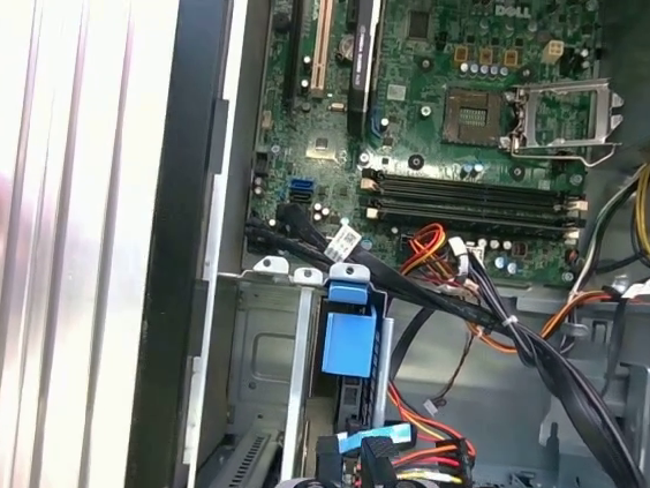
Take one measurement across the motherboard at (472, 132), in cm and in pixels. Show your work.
Physical span: about 23.6 cm
Endpoints: (261, 108), (590, 146)
Span in pixels = sqrt((590 - 261)^2 + (146 - 108)^2) = 331 px
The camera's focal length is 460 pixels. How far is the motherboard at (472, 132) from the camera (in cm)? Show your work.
Distance from the camera = focal length * physical span / span in pixels = 460 * 23.6 / 331 = 32.8 cm
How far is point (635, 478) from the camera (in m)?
0.22
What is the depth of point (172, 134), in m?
0.18
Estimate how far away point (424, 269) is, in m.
0.29
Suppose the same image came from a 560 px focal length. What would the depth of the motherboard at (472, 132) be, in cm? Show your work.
Distance from the camera = focal length * physical span / span in pixels = 560 * 23.6 / 331 = 39.9 cm
